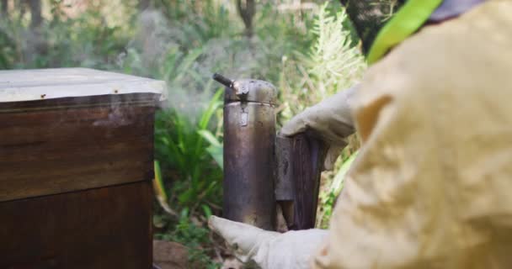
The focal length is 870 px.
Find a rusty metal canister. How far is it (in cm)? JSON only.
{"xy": [250, 153], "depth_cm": 142.2}
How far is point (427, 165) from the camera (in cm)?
95.4
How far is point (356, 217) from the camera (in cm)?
99.8
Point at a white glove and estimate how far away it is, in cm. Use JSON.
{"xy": [326, 123], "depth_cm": 145.8}
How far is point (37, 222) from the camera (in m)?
1.419
